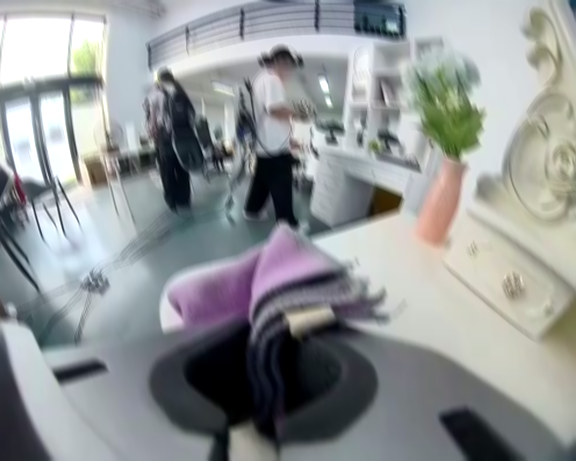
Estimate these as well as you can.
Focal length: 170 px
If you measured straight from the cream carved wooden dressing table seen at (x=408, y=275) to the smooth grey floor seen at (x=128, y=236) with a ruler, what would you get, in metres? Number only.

2.10

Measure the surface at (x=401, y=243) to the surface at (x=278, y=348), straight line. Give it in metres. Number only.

0.24

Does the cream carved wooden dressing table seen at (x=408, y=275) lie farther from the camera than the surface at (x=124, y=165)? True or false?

False.

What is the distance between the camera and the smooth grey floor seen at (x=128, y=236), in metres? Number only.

1.35

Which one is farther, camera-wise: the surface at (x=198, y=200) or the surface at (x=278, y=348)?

surface at (x=198, y=200)

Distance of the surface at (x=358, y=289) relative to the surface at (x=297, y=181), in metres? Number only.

3.13

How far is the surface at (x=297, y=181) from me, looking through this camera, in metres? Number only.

3.08

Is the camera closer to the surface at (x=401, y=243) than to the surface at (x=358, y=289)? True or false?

False.

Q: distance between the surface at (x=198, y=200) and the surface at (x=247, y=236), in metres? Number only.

1.12

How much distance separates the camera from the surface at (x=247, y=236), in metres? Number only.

1.62

